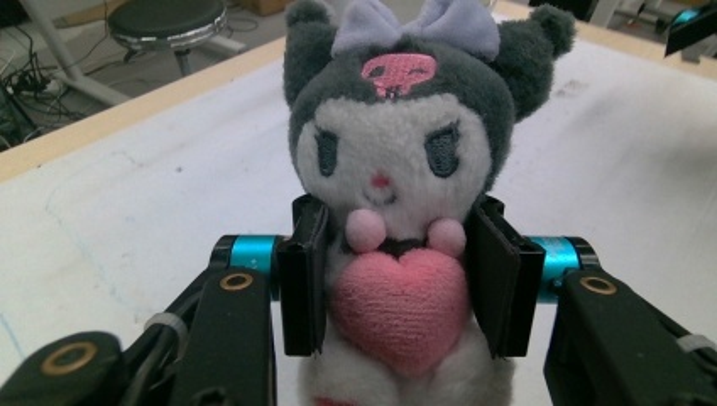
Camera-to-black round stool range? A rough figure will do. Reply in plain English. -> Estimated at 0.94 m.
